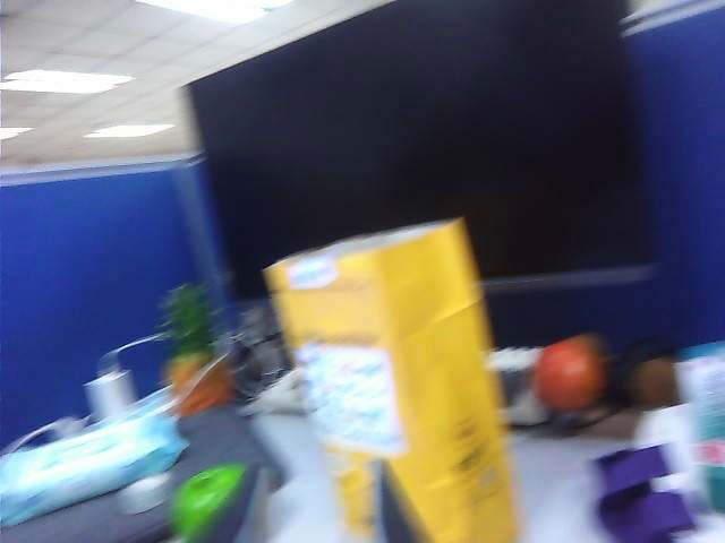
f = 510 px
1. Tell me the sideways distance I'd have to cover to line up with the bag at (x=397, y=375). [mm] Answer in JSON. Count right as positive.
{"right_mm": 25}
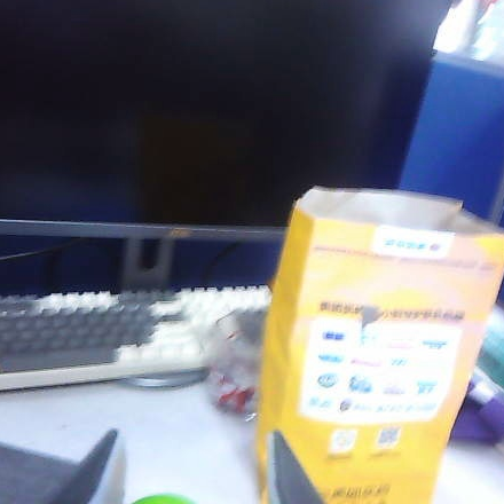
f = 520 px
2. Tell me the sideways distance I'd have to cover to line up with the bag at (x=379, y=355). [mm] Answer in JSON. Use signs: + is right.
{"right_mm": 110}
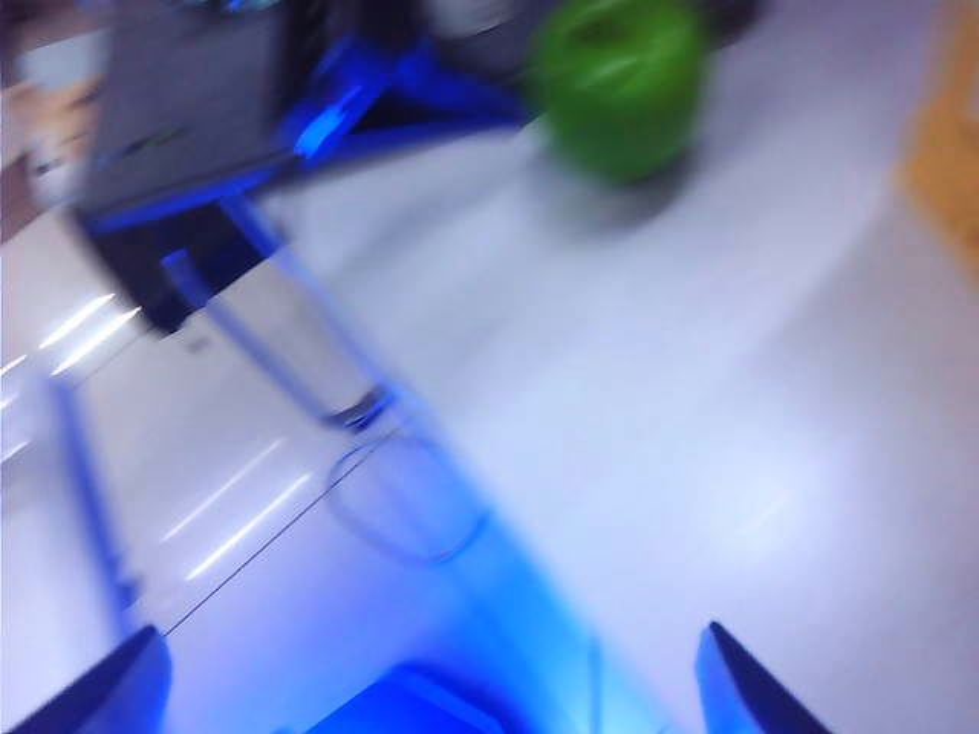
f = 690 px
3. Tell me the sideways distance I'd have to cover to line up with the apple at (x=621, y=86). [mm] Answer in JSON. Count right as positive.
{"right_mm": 55}
